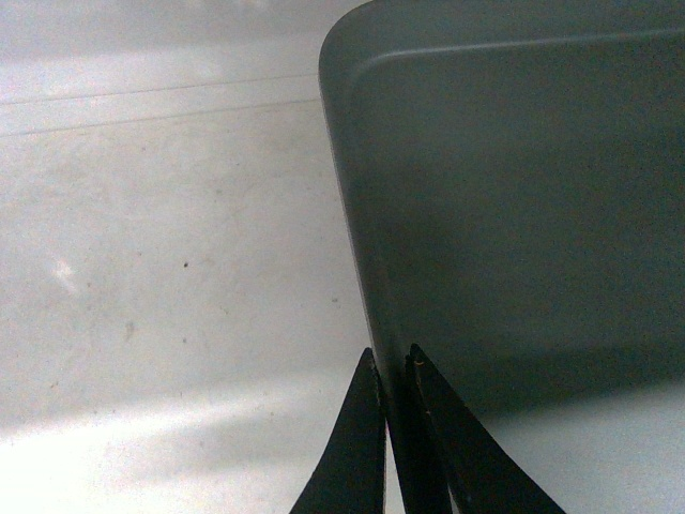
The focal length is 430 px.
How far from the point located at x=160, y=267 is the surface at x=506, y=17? 7.4 inches
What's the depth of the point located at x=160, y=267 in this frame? 8.6 inches
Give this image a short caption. Gripper at the edge of a dark grey object
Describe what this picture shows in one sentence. The dark tips of a gripper point toward the edge of a dark grey, round-cornered, tray-like object on a pale, speckled surface.
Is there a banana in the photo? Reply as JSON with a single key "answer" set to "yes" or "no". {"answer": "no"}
